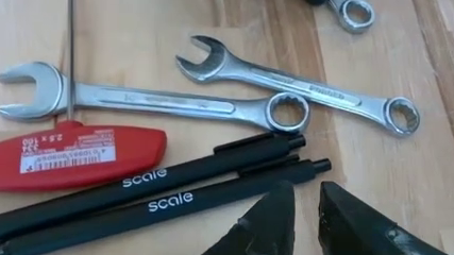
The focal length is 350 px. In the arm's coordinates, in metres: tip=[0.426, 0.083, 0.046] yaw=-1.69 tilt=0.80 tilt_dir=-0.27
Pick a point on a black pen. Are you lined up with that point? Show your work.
Black pen: at (247, 152)
Going straight down, the gripper lands at: (281, 224)
Gap right in the picture ≈ -0.017 m
Gap up in the picture ≈ 0.029 m
Picture right, in the arm's axes = (cos(yaw), sin(yaw)) = (cos(-1.69), sin(-1.69)) = (-0.119, -0.993)
Picture up, in the arm's axes = (-sin(yaw), cos(yaw)) = (0.993, -0.119)
Move = gap right * picture right + gap up * picture up = -0.017 * (-0.119, -0.993) + 0.029 * (0.993, -0.119) = (0.031, 0.013) m
Target = tip + move = (0.426, 0.083) + (0.031, 0.013) = (0.457, 0.096) m
Length of the move = sqrt(0.031^2 + 0.013^2) = 0.034 m
Lined up (within 0.02 m)? 0.034 >= 0.02, so no
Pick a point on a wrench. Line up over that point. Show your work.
Wrench: at (221, 67)
Going straight down, the gripper lands at: (281, 224)
Gap right in the picture ≈ -0.031 m
Gap up in the picture ≈ 0.075 m
Picture right, in the arm's axes = (cos(yaw), sin(yaw)) = (cos(-1.69), sin(-1.69)) = (-0.119, -0.993)
Picture up, in the arm's axes = (-sin(yaw), cos(yaw)) = (0.993, -0.119)
Move = gap right * picture right + gap up * picture up = -0.031 * (-0.119, -0.993) + 0.075 * (0.993, -0.119) = (0.078, 0.022) m
Target = tip + move = (0.426, 0.083) + (0.078, 0.022) = (0.504, 0.105) m
Length of the move = sqrt(0.078^2 + 0.022^2) = 0.081 m
Lined up to begin with (within 0.02 m)? 0.081 >= 0.02, so no
